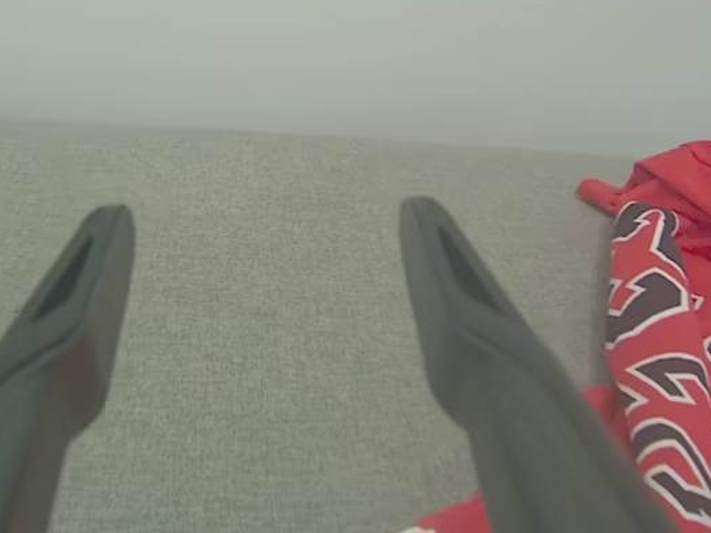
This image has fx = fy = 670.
- Tell me which of the surface at (411, 115) and the surface at (171, 251) sits nearer to the lens.
= surface at (171, 251)
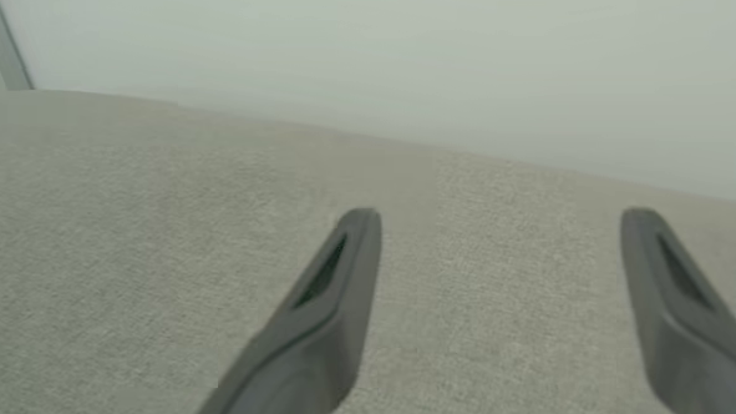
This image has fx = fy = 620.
- Tell me which of the surface at (20, 192) and the surface at (152, 69) sits nearer to the lens.
= surface at (20, 192)
